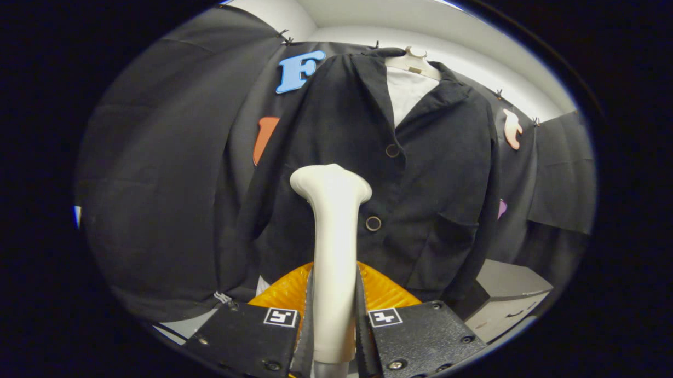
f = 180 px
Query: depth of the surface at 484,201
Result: About 24.6 cm.
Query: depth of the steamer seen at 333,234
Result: About 13.0 cm.
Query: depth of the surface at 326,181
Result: About 16.1 cm.
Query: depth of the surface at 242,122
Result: About 72.0 cm.
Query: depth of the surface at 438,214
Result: About 23.2 cm.
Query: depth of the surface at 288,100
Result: About 73.3 cm.
